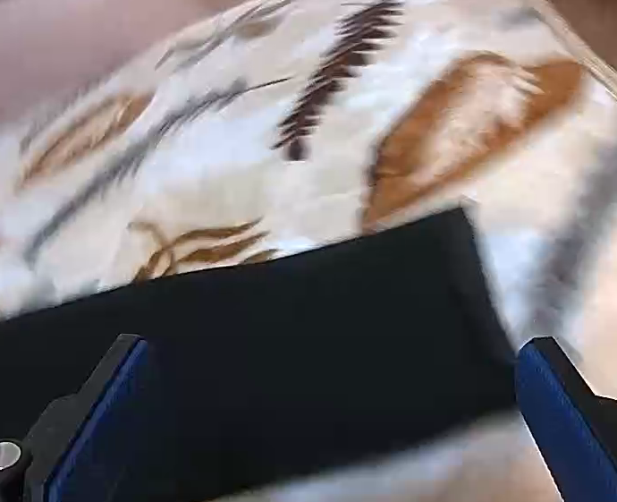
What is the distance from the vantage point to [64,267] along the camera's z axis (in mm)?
362

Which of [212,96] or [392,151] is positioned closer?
[392,151]

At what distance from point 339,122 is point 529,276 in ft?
0.61

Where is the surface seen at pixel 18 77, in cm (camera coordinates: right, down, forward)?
(-43.5, -24.5, 70.6)

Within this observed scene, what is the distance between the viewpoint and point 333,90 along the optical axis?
0.40 m

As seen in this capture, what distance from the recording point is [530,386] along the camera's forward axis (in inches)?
4.24

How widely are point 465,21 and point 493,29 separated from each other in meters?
0.03

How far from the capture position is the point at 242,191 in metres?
0.34

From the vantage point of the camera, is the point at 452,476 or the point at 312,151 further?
the point at 312,151

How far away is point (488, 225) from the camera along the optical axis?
0.25 meters

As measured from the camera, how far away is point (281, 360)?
0.23 meters

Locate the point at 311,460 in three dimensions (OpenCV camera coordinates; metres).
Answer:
(0.001, 0.079, 0.197)

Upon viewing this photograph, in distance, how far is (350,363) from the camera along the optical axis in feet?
0.71

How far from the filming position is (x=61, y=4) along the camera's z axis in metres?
0.65

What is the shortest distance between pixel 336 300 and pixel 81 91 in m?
0.53

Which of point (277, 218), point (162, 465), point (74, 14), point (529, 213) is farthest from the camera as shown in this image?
point (74, 14)

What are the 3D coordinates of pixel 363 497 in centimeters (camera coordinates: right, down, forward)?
(1.9, 8.9, 18.2)

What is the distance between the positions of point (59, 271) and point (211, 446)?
212 mm

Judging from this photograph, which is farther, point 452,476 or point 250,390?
point 250,390

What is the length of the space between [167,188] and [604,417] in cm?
29.0

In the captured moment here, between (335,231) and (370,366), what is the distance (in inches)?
3.91

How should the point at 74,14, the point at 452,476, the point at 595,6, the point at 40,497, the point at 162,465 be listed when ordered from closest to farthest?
the point at 40,497, the point at 452,476, the point at 162,465, the point at 595,6, the point at 74,14

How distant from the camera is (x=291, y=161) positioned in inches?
13.73
